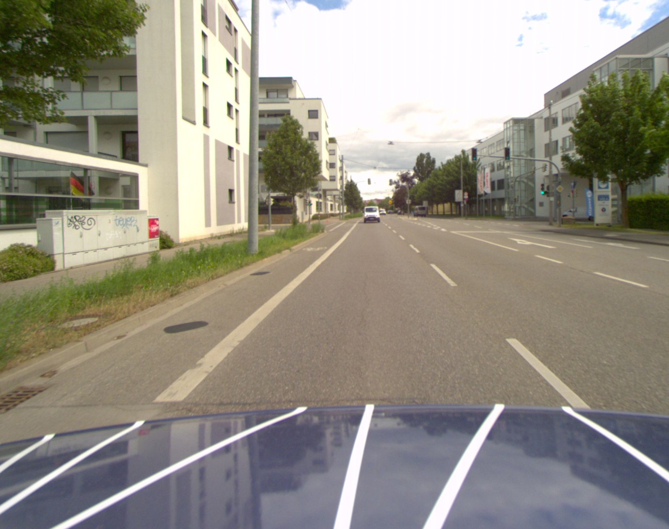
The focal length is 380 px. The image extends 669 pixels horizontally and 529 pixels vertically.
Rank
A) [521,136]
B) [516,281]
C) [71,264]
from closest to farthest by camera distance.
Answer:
[516,281] < [71,264] < [521,136]

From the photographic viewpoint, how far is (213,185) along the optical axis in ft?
74.4

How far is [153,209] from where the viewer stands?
1876cm

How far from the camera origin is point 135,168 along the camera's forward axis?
17510 millimetres

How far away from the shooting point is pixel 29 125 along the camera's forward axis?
4.88 m

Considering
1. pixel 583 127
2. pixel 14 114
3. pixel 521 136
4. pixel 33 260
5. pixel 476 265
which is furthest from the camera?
pixel 521 136

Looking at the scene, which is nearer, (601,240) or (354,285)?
(354,285)

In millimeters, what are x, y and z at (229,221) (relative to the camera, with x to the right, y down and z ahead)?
(-6611, -2881, 25365)

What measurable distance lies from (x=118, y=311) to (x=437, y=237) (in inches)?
595

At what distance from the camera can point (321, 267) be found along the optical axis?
11535 mm

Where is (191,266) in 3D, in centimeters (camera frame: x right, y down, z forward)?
(-395, -2, 1132)

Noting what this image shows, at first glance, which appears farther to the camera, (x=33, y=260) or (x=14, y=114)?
(x=33, y=260)

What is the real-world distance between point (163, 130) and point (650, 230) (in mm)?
26472

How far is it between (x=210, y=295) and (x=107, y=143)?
16.9m

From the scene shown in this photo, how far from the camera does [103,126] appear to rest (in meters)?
20.4

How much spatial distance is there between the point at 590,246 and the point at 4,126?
16654mm

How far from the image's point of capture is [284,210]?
49.7 m

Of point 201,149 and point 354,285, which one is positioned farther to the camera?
point 201,149

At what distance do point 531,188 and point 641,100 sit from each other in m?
38.0

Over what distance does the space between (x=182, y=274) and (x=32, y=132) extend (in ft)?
18.8

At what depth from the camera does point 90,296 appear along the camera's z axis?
7.63 meters

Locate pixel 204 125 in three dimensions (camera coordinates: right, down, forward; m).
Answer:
(-7.05, -7.71, 21.17)

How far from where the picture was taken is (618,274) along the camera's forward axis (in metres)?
8.17
